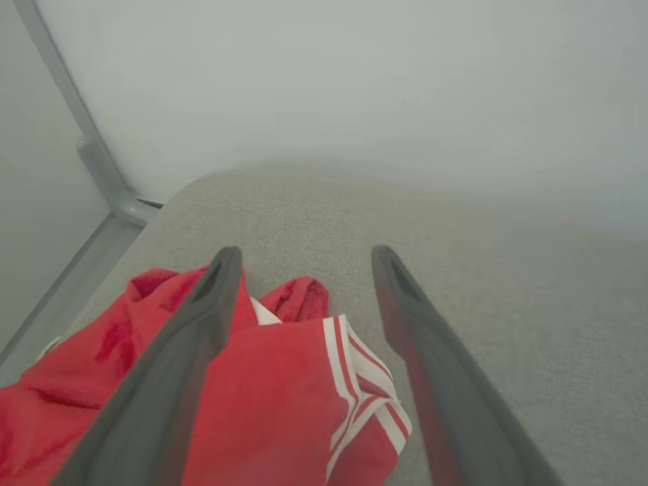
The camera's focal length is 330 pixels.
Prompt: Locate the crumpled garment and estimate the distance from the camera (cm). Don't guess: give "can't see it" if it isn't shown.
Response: (285, 398), 16.3 cm

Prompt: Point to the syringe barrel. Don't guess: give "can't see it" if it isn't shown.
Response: can't see it

